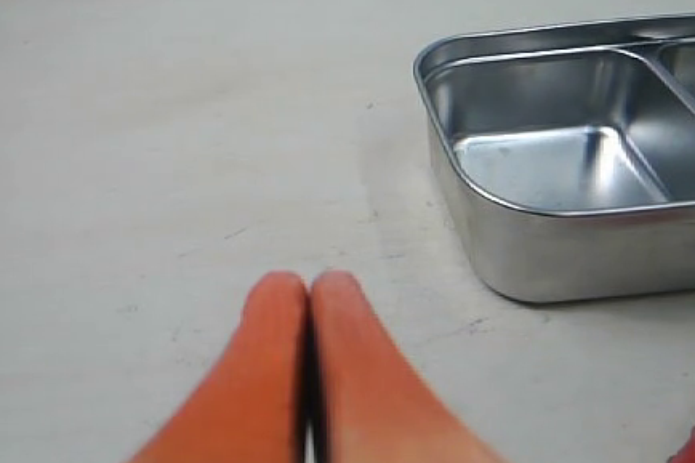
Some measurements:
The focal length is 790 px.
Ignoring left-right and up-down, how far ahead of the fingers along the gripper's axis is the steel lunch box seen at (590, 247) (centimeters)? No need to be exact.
17 cm
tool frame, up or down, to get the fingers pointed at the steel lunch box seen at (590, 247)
Down
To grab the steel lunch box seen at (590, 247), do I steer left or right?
Right
